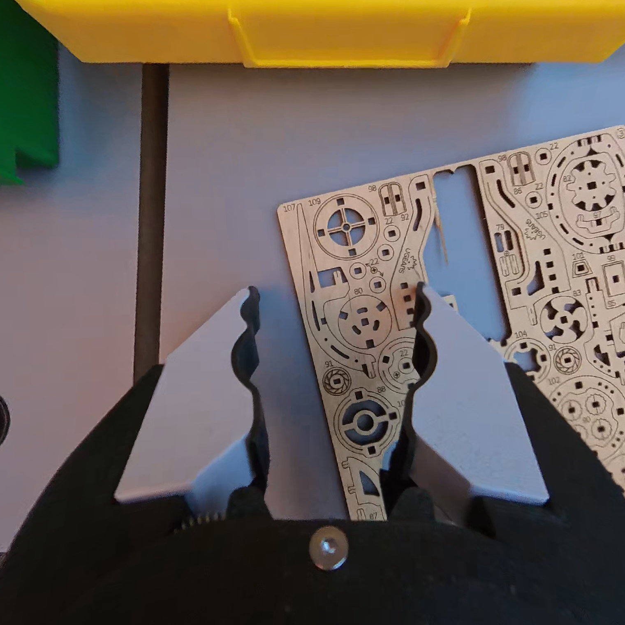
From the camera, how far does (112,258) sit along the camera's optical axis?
0.548 feet

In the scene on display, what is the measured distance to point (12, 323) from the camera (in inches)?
6.70

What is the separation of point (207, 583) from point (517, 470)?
5.7 centimetres

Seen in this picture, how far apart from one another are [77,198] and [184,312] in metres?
0.076

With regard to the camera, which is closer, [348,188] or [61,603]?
[61,603]

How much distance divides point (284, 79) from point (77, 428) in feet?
0.633

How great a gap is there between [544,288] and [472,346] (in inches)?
3.33

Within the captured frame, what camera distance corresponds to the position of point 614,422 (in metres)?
0.143

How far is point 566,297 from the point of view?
145 mm

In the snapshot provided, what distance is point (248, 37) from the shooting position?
0.118 meters

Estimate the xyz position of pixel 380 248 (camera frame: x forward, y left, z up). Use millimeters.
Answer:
(152, -33, 30)

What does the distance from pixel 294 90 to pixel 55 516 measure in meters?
0.173

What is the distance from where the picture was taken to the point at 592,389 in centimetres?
14.4

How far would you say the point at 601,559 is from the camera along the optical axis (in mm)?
48

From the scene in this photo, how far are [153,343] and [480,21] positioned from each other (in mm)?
184

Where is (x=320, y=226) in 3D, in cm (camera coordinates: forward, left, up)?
(15.3, -0.5, 4.0)

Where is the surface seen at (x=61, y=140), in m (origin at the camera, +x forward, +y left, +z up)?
(0.171, 0.119, 0.082)

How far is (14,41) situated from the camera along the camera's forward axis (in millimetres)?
147

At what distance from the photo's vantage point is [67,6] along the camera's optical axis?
0.363ft

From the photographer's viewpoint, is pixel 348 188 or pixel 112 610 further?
pixel 348 188
